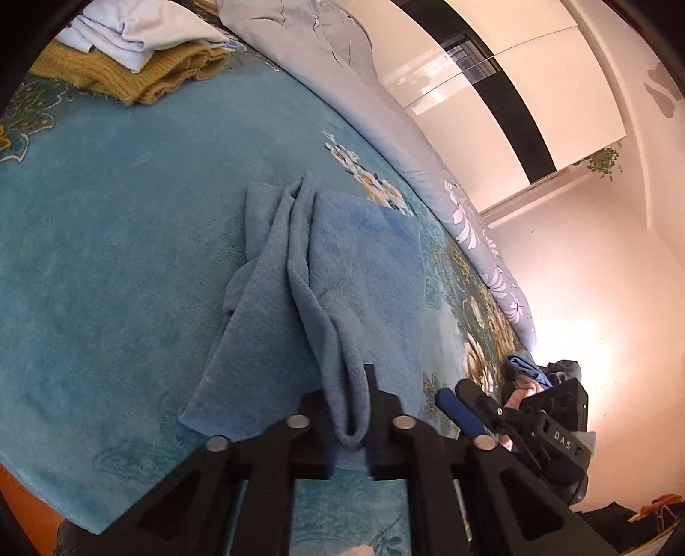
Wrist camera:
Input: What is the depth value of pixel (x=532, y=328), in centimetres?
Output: 96.8 centimetres.
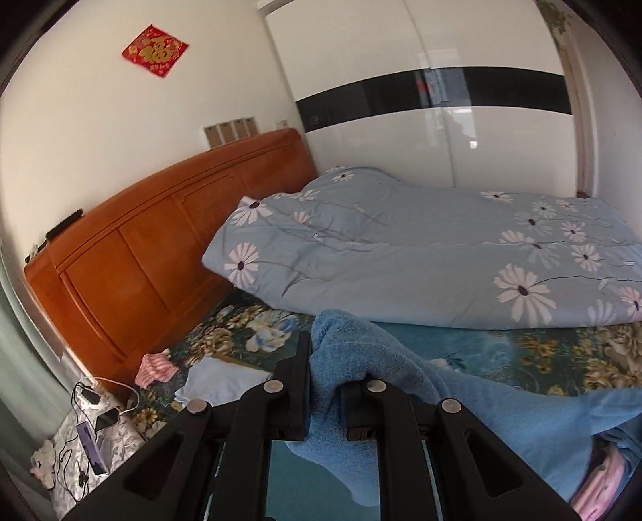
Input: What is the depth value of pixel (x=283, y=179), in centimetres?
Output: 136.2 centimetres.
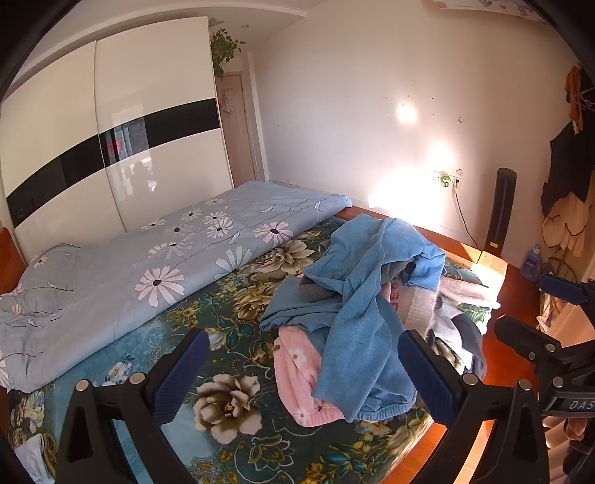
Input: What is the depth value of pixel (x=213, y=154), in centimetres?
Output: 169.4 centimetres.
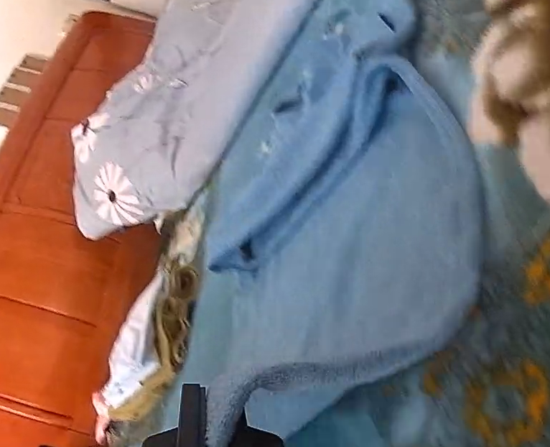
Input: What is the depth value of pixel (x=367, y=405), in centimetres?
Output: 21.0 centimetres.
